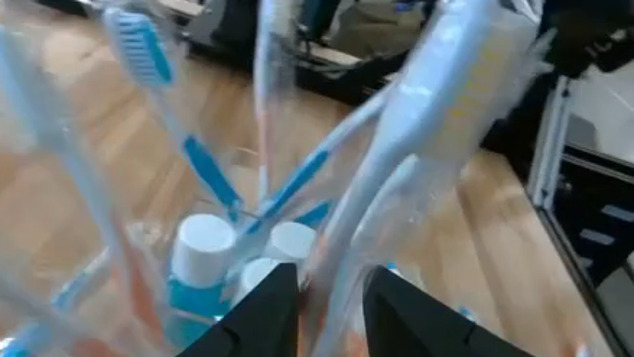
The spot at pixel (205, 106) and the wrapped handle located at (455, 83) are 39.9 cm apart.
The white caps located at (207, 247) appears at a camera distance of 18.0 cm.
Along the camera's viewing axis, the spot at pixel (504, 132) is 60.9 cm out.
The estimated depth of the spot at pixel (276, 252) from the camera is 19.4 cm.
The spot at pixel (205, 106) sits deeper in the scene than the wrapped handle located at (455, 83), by 36.7 cm.
